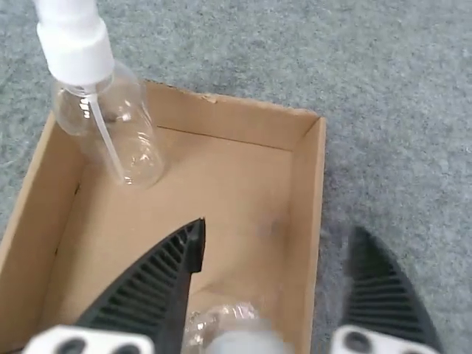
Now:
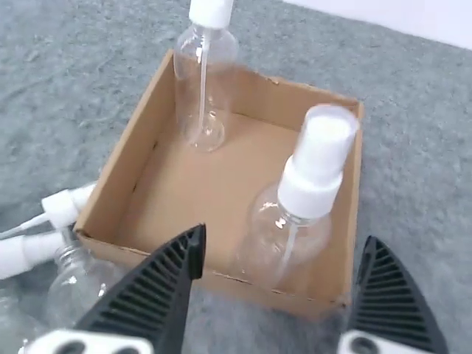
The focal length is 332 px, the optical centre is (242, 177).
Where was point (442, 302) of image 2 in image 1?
hidden
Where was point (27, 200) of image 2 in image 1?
out of view
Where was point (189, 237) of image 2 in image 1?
on the gripper
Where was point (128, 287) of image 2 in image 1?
on the gripper
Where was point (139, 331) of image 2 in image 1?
on the gripper
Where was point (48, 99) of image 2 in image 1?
out of view
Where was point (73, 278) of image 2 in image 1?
out of view
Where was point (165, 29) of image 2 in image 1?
hidden
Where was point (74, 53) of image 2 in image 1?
out of view
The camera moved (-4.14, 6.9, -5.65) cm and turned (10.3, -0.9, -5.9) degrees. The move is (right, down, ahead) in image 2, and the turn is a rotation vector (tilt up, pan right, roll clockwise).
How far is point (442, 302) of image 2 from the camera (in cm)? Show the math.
In image 1: hidden, so can't triangulate
Depth by eye: about 26.4 cm
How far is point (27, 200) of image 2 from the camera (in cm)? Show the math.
In image 1: out of view, so can't triangulate
Depth by eye: about 26.2 cm
